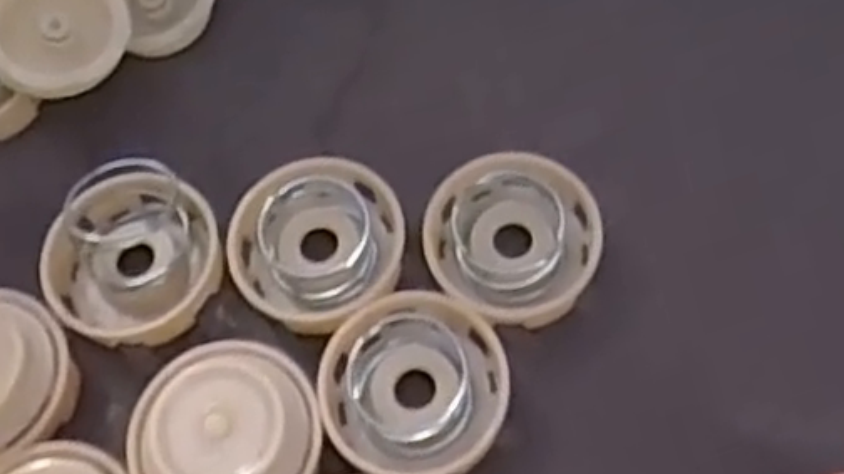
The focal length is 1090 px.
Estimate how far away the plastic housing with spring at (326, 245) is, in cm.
40.5
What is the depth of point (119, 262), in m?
0.384
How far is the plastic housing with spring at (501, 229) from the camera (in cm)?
39.8
